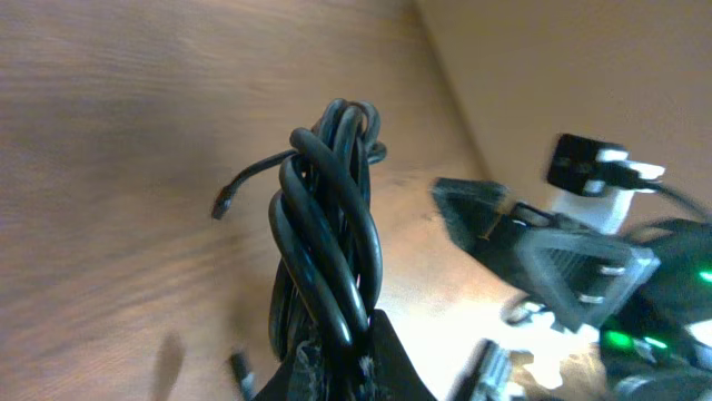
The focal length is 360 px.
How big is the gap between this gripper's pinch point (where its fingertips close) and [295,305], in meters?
0.018

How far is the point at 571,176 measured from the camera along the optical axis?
0.277 m

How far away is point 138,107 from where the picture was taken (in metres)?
0.303

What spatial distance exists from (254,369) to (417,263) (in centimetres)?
30.2

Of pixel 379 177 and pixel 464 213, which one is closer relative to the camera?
pixel 464 213

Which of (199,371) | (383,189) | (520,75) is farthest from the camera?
(520,75)

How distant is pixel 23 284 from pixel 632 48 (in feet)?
3.213

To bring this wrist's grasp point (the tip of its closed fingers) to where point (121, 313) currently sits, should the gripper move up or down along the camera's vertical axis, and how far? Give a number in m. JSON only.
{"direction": "down", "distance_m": 0.045}

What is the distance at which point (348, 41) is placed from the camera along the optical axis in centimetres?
59.3

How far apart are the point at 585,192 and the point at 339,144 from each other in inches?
9.43

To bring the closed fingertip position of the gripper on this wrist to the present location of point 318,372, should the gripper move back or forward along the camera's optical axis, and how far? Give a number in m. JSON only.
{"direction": "back", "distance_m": 0.032}

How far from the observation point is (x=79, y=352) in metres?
0.228

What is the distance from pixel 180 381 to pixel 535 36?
0.912 metres

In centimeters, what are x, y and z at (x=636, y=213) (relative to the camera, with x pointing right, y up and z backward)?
(59.9, -2.6, -76.5)

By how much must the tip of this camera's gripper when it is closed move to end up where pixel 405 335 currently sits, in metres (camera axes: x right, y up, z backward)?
(0.065, -0.144, -0.380)

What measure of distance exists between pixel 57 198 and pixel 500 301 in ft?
2.388

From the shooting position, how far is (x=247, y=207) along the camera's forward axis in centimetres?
35.4

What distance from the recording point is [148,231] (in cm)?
28.0

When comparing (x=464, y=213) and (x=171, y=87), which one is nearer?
(x=464, y=213)

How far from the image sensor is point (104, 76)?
0.289m

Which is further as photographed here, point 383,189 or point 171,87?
point 383,189

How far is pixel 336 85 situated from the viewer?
0.530 metres

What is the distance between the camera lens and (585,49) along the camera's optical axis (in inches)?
30.04

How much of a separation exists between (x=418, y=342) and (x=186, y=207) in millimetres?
349

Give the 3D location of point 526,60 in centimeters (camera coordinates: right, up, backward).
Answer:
(39.1, 32.3, -82.7)

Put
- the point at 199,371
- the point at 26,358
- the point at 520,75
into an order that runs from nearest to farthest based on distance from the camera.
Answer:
the point at 26,358 < the point at 199,371 < the point at 520,75

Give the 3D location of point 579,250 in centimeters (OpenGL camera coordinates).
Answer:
(13.2, -2.9, -21.3)
